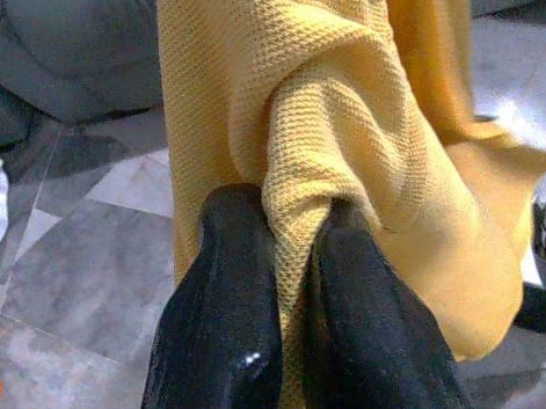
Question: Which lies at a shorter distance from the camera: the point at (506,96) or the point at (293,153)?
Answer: the point at (293,153)

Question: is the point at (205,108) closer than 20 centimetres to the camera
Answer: yes

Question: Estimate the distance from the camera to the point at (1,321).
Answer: 93.1 centimetres

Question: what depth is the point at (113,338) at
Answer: 84.6 centimetres

